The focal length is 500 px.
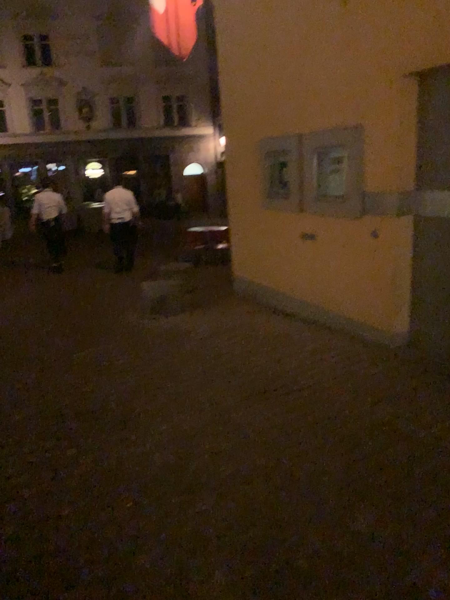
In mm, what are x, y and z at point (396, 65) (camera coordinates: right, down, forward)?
(1193, -1578, 3453)

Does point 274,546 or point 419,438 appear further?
point 419,438

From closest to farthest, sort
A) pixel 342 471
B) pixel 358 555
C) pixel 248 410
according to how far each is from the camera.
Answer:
pixel 358 555, pixel 342 471, pixel 248 410

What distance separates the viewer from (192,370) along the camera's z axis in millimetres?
4012

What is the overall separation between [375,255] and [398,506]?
7.16ft

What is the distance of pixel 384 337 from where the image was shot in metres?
4.04

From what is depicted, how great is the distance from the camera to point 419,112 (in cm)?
339

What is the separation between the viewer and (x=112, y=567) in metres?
1.96

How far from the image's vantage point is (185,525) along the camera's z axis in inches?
86.2

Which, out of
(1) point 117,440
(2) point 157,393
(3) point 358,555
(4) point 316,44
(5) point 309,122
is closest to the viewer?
(3) point 358,555

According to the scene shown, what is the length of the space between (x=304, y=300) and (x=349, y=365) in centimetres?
110

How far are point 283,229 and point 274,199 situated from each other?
0.30 m

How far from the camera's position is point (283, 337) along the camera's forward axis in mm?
4574

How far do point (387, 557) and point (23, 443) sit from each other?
2082 millimetres

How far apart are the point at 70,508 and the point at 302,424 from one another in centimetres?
140

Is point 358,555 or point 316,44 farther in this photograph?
point 316,44

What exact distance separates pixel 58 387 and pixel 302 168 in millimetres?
2665

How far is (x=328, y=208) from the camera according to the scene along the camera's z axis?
13.6 feet

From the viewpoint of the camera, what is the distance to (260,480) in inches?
98.3

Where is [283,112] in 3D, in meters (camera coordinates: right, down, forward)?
(0.56, -1.69, 4.66)

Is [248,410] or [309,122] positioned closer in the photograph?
[248,410]

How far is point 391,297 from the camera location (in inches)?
154

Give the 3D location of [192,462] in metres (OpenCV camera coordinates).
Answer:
(-0.17, 0.91, 2.69)
